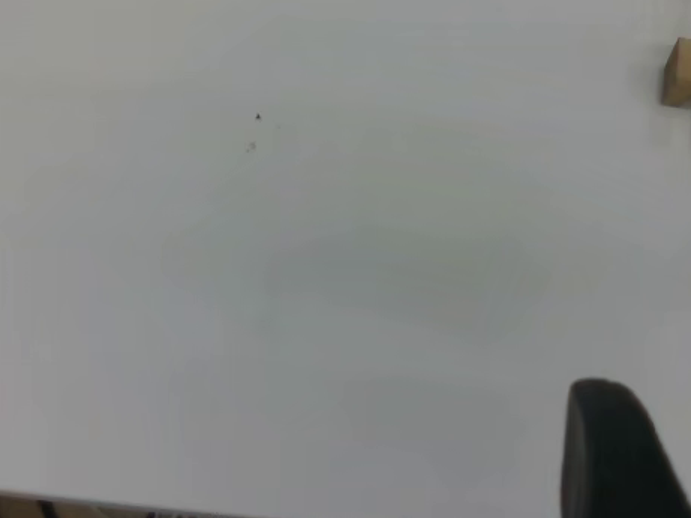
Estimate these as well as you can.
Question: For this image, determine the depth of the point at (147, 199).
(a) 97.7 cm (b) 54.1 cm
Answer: (b)

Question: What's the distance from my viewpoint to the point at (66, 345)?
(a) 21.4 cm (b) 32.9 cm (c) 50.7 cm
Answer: (c)

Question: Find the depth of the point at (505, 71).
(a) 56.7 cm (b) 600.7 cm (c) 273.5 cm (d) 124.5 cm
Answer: (a)

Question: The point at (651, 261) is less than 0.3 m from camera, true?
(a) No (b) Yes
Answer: (a)

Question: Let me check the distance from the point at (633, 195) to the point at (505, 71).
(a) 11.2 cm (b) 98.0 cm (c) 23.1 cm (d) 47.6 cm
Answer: (a)

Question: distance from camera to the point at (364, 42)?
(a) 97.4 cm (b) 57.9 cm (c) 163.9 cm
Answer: (b)

